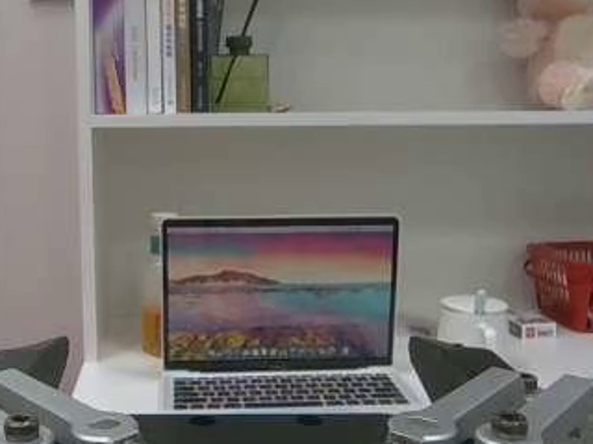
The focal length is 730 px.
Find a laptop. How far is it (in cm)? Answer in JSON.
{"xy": [280, 304], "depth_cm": 92.9}
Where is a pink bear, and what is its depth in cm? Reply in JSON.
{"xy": [573, 39], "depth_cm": 112.9}
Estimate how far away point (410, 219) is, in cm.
126.0
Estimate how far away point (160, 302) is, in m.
1.013
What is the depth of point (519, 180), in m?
1.268
